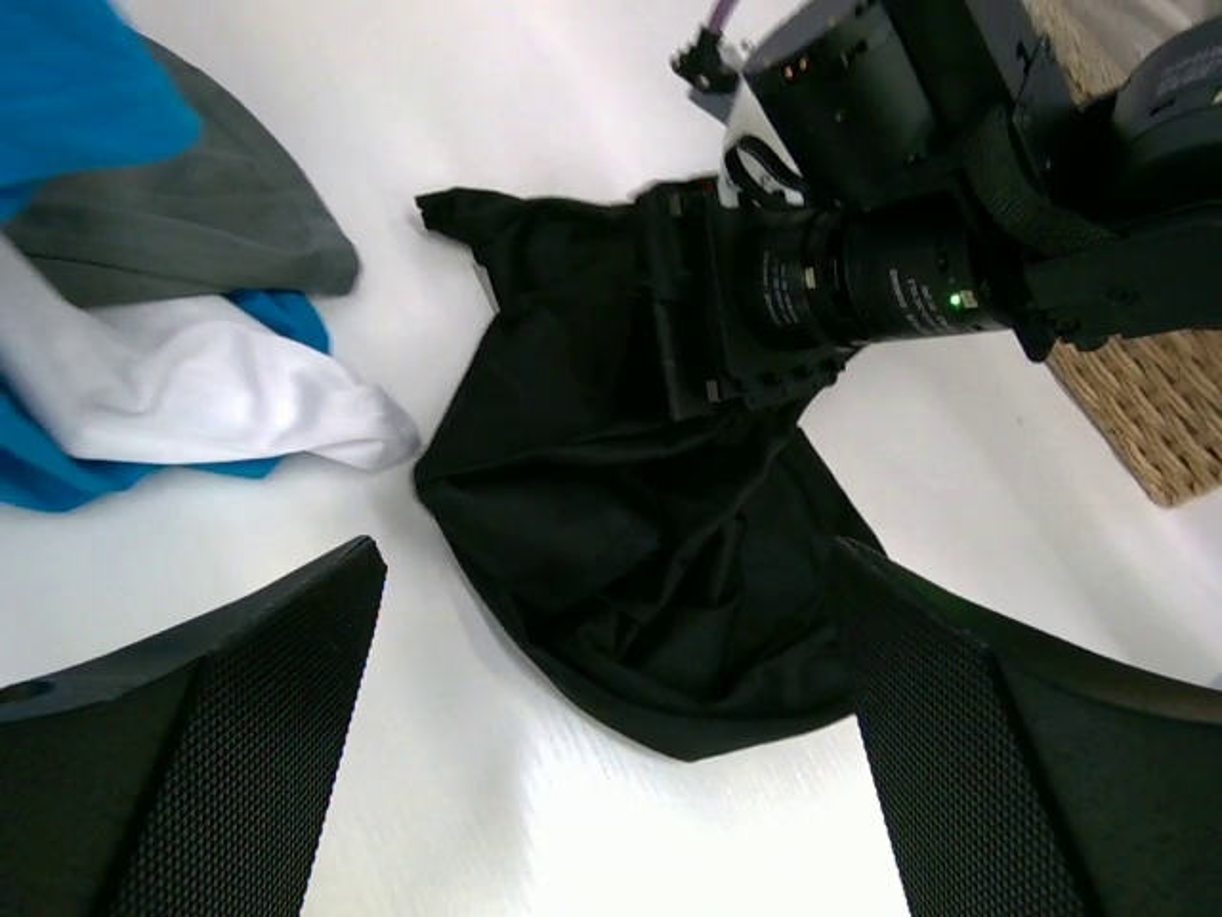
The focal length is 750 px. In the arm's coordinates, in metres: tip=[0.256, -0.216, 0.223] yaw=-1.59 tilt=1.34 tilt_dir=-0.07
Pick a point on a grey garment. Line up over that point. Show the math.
Grey garment: pixel (210, 201)
Spot straight below the gripper: (495, 716)
Gap right in the picture ≈ -0.172 m
Gap up in the picture ≈ 0.246 m
Picture right, in the arm's axes = (cos(yaw), sin(yaw)) = (cos(-1.59), sin(-1.59)) = (-0.019, -1.000)
Picture up, in the arm's axes = (-sin(yaw), cos(yaw)) = (1.000, -0.019)
Move = gap right × picture right + gap up × picture up = -0.172 × (-0.019, -1.000) + 0.246 × (1.000, -0.019) = (0.249, 0.167) m
Goal = tip + move = (0.256, -0.216) + (0.249, 0.167) = (0.505, -0.049) m
Length of the move = √(0.249² + 0.167²) = 0.300 m
Already lined up (within 0.02 m)? 0.300 ≥ 0.02, so no
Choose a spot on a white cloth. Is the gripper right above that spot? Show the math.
White cloth: pixel (230, 392)
Spot straight below the gripper: (495, 716)
Gap right in the picture ≈ -0.131 m
Gap up in the picture ≈ 0.123 m
Picture right, in the arm's axes = (cos(yaw), sin(yaw)) = (cos(-1.59), sin(-1.59)) = (-0.019, -1.000)
Picture up, in the arm's axes = (-sin(yaw), cos(yaw)) = (1.000, -0.019)
Move = gap right × picture right + gap up × picture up = -0.131 × (-0.019, -1.000) + 0.123 × (1.000, -0.019) = (0.125, 0.129) m
Goal = tip + move = (0.256, -0.216) + (0.125, 0.129) = (0.381, -0.087) m
Length of the move = √(0.125² + 0.129²) = 0.180 m
Lined up (within 0.02 m)? 0.180 ≥ 0.02, so no
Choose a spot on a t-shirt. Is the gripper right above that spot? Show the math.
T-shirt: pixel (611, 554)
Spot straight below the gripper: (495, 716)
Gap right in the picture ≈ 0.042 m
Gap up in the picture ≈ 0.065 m
Picture right, in the arm's axes = (cos(yaw), sin(yaw)) = (cos(-1.59), sin(-1.59)) = (-0.019, -1.000)
Picture up, in the arm's axes = (-sin(yaw), cos(yaw)) = (1.000, -0.019)
Move = gap right × picture right + gap up × picture up = 0.042 × (-0.019, -1.000) + 0.065 × (1.000, -0.019) = (0.064, -0.043) m
Goal = tip + move = (0.256, -0.216) + (0.064, -0.043) = (0.320, -0.259) m
Length of the move = √(0.064² + (-0.043)²) = 0.077 m
Lined up (within 0.02 m)? 0.077 ≥ 0.02, so no
